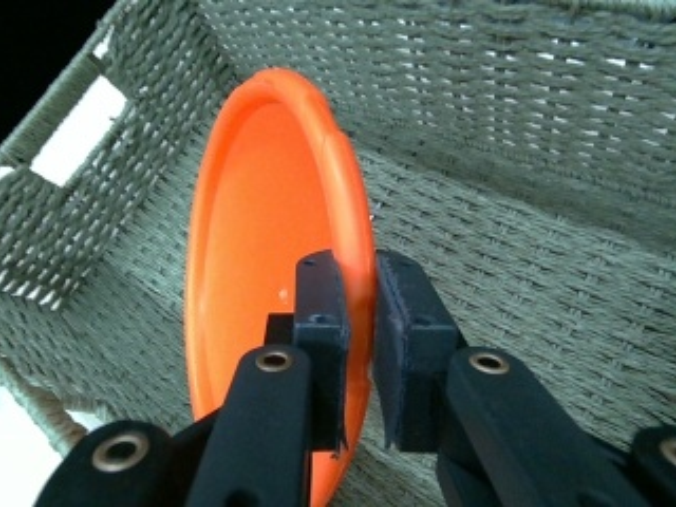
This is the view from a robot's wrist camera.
sensor-to-spot at 222,474 distance: 0.049m.
the spot at 622,351 camera distance: 0.236m.
the spot at 208,347 distance from viewpoint: 0.236m.
